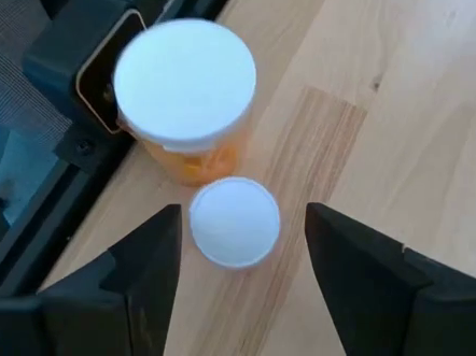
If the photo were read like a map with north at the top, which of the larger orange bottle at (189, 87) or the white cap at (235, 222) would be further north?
the larger orange bottle
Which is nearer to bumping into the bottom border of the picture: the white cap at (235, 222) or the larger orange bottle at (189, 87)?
the white cap
